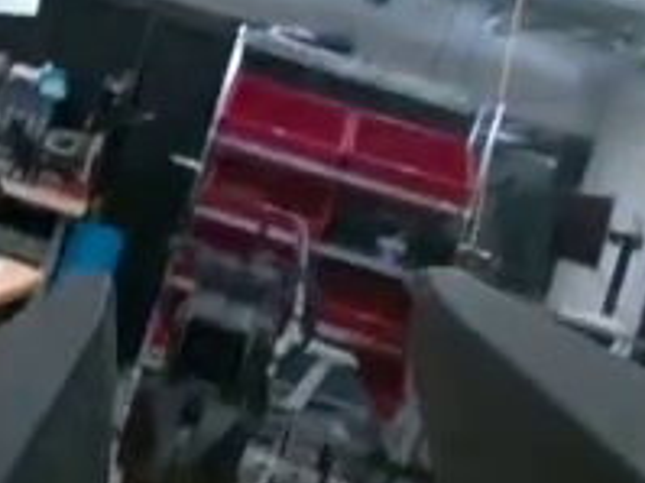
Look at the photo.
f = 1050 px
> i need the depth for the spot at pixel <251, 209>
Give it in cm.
roughly 480.9 centimetres
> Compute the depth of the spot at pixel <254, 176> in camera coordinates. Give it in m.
roughly 4.835 metres
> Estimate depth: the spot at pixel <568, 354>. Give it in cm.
roughly 8.8 centimetres
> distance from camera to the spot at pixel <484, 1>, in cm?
roughly 518.9 centimetres
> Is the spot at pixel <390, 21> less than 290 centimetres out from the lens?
no
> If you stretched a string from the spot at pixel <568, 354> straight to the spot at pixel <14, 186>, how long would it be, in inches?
roughly 183.9 inches
